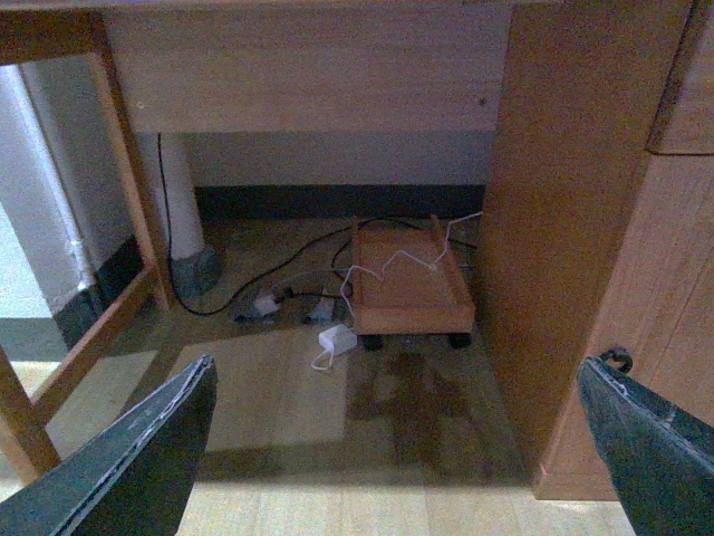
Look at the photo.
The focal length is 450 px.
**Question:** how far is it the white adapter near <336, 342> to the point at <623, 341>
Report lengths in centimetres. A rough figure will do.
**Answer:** 56

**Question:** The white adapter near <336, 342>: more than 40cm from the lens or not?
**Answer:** Yes

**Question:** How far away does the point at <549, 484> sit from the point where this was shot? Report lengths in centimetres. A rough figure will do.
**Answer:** 64

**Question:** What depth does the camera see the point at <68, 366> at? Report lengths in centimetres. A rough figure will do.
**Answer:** 81

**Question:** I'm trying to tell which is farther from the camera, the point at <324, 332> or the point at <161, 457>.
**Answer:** point at <324, 332>

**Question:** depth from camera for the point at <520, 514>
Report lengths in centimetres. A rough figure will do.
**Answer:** 63

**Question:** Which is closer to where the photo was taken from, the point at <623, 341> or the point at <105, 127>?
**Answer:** point at <623, 341>

